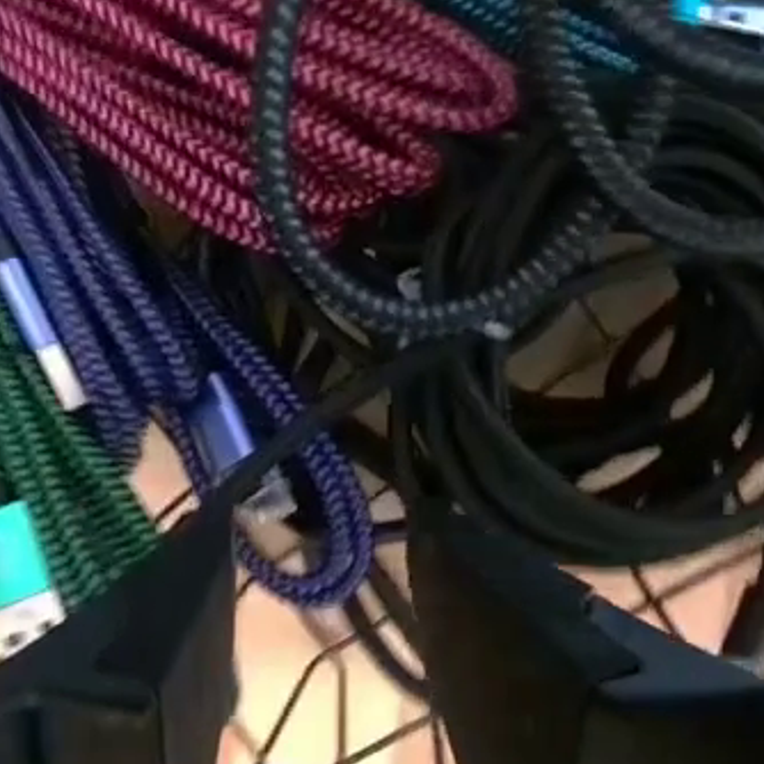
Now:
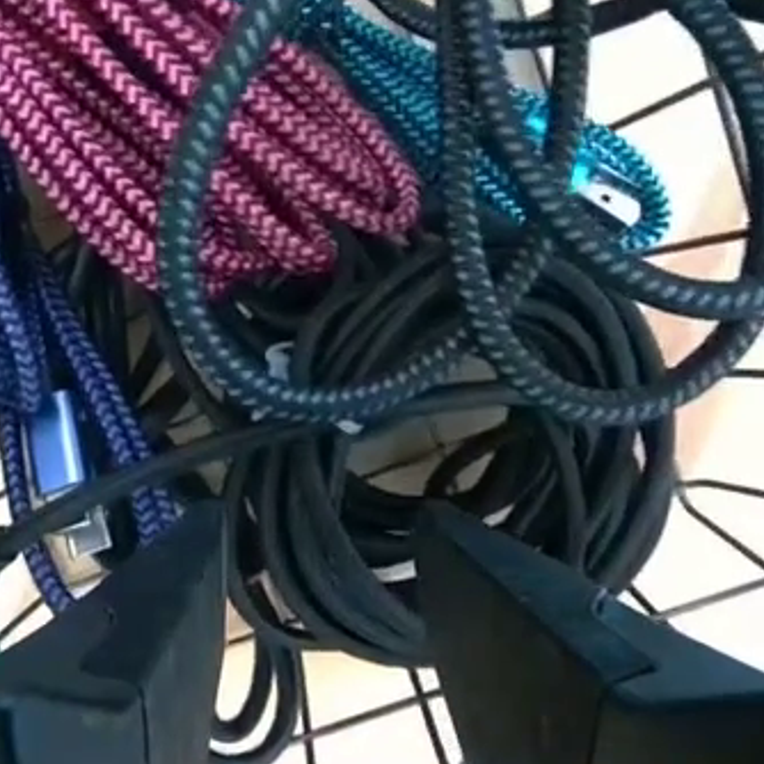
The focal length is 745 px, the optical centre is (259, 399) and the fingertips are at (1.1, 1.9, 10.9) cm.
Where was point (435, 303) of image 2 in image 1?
[559, 181]
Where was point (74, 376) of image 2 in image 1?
[223, 357]
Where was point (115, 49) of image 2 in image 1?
[179, 37]
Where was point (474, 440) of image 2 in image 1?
[647, 322]
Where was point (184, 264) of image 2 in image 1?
[288, 211]
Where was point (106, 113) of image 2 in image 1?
[188, 101]
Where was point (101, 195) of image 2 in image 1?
[201, 177]
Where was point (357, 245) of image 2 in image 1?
[464, 151]
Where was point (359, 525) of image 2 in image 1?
[539, 434]
